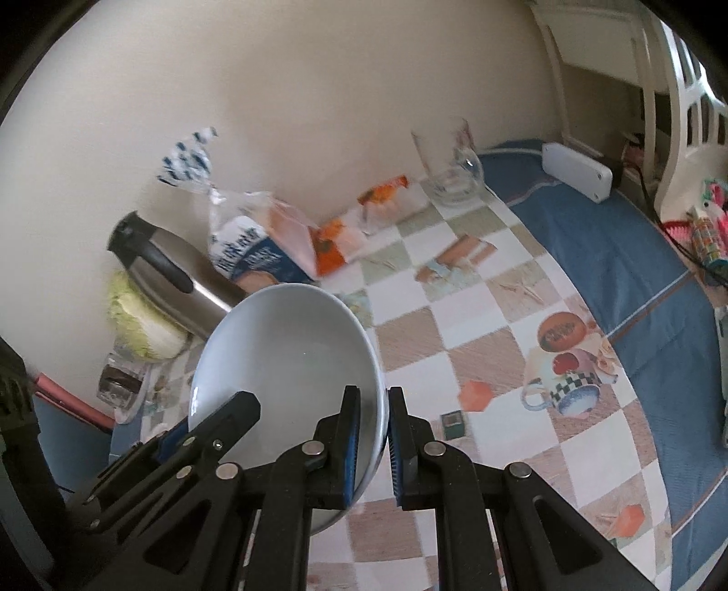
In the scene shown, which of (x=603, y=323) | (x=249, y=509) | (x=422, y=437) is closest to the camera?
(x=249, y=509)

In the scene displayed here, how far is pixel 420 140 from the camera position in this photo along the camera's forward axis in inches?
12.78

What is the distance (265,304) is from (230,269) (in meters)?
0.28

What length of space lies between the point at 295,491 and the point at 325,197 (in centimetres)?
48.5

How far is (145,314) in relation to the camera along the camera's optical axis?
400 mm

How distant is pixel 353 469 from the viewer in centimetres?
7.5

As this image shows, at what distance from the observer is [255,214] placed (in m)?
0.33

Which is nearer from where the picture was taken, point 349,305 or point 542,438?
point 542,438

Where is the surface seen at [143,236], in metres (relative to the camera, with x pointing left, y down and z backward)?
(0.310, -0.116, -0.279)

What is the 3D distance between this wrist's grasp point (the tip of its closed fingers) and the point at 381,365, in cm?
16.2

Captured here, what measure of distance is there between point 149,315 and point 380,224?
0.45 metres

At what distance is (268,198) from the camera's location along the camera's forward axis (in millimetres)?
347

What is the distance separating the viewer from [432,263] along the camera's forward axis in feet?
1.08

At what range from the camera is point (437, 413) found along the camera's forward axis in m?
0.24

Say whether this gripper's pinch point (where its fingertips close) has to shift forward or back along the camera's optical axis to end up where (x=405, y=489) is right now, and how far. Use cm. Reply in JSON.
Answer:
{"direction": "back", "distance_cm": 6.5}

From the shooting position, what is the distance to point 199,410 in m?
0.13

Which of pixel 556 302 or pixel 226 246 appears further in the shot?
pixel 226 246

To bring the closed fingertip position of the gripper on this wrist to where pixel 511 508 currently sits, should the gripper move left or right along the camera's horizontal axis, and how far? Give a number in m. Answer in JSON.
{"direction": "right", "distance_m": 0.035}

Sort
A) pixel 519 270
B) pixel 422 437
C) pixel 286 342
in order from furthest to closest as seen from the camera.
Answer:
pixel 519 270, pixel 286 342, pixel 422 437

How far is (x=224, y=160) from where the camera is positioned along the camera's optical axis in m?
0.37

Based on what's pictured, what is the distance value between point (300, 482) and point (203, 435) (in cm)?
6.7

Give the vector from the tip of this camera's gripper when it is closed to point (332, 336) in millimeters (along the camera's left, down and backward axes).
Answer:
(19, -29, -4)

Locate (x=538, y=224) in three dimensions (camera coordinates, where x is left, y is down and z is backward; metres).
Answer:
(-0.210, -0.120, -0.288)

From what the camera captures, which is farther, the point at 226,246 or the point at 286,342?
the point at 226,246

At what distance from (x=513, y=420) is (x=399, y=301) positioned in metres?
0.18

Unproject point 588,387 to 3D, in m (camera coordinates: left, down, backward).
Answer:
(-0.190, 0.058, -0.181)

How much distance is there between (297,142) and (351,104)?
0.351 ft
